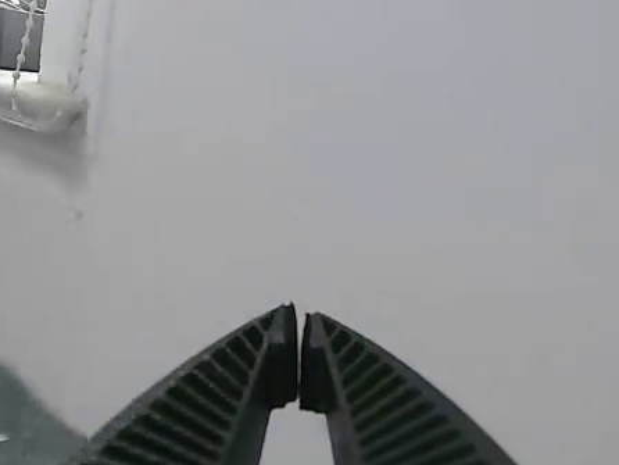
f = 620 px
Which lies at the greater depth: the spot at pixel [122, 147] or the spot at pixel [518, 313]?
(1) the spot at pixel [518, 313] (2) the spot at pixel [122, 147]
(2) the spot at pixel [122, 147]
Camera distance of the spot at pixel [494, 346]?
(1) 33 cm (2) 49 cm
(1) 33 cm
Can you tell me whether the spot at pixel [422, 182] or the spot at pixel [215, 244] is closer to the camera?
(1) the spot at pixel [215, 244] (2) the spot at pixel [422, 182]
(2) the spot at pixel [422, 182]
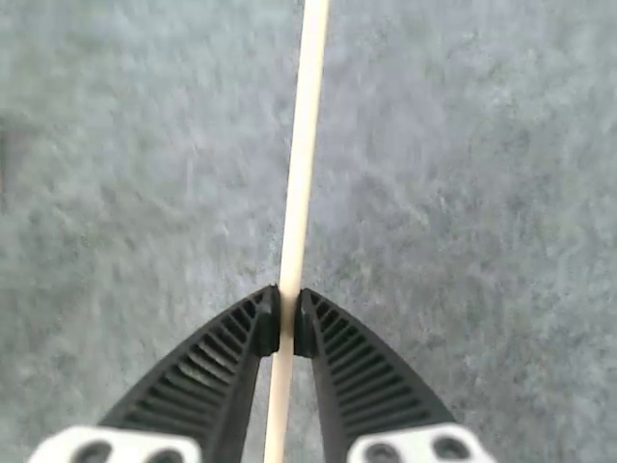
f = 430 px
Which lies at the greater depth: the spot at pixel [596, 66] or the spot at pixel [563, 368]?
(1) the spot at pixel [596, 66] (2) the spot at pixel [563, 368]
(1) the spot at pixel [596, 66]
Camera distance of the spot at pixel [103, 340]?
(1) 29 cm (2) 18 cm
(2) 18 cm
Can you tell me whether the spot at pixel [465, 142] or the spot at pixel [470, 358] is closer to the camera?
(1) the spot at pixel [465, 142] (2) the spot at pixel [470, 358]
(2) the spot at pixel [470, 358]
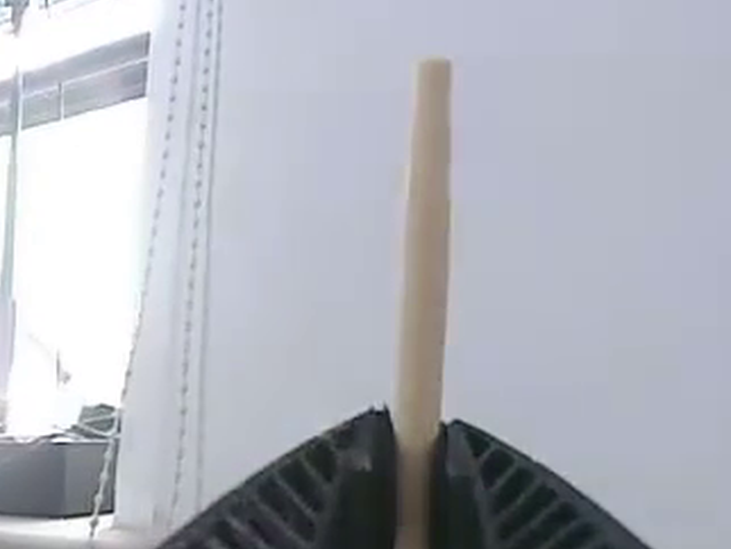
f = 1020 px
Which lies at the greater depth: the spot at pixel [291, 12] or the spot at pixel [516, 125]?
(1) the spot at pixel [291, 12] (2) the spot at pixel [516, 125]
(1) the spot at pixel [291, 12]
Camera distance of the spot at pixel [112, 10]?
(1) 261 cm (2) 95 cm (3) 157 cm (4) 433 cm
(2) 95 cm
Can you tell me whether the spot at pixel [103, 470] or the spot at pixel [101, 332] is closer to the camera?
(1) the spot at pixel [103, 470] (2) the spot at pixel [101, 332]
(1) the spot at pixel [103, 470]
